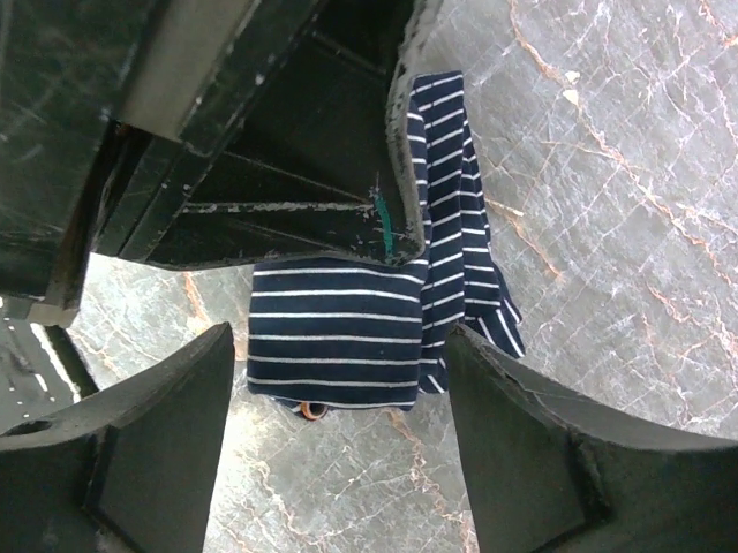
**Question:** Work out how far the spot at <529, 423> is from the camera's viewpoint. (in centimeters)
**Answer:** 8.0

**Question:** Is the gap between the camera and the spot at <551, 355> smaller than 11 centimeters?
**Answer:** nope

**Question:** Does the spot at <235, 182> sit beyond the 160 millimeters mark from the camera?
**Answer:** nope

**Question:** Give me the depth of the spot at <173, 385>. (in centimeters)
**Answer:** 9.4

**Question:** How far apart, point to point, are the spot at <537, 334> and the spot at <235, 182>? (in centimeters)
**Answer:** 14.1

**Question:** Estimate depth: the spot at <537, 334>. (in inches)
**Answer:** 7.7

